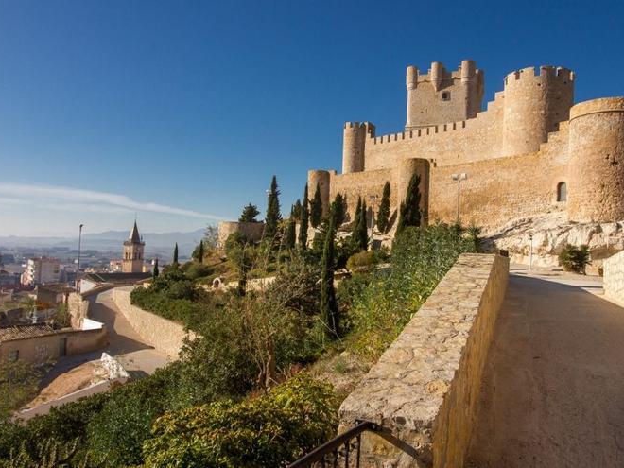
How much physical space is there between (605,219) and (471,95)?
73.9 ft

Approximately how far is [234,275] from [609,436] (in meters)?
27.3

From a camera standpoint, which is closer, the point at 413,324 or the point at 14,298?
the point at 413,324

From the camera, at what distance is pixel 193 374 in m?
10.8

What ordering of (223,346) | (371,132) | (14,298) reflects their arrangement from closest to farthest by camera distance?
(223,346) < (371,132) < (14,298)

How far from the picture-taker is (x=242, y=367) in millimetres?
10579

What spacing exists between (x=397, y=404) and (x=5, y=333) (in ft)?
101

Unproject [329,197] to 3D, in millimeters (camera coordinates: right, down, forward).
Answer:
(1508, -3070, 37770)

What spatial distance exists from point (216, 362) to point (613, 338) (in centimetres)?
814

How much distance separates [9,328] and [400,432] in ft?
104

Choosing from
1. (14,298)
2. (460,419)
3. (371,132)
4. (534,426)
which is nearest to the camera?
(460,419)

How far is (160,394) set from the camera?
1227cm

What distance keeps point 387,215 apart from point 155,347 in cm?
1708

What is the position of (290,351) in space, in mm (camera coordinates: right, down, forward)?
(-497, 2835, 11065)

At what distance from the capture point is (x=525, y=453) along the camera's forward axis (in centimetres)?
313

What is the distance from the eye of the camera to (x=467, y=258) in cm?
682

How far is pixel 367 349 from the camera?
227 inches

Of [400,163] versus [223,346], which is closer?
[223,346]

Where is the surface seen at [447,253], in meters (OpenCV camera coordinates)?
(2.27, 0.33, 7.45)

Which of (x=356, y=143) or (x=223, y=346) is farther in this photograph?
(x=356, y=143)

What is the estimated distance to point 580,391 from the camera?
391cm

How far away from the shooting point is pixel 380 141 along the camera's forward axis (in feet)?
127

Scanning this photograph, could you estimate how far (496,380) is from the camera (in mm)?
4239
